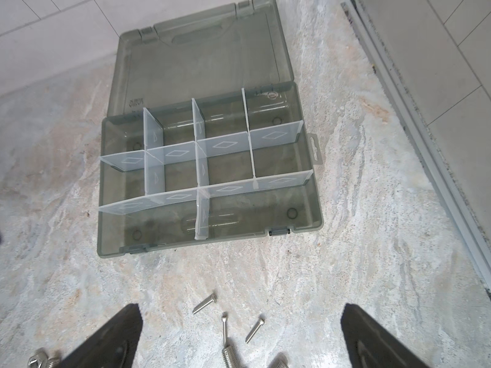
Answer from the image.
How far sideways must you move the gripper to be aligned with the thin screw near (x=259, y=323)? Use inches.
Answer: right by 1.1
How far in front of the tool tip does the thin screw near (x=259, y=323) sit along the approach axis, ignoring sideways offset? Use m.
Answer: 0.112
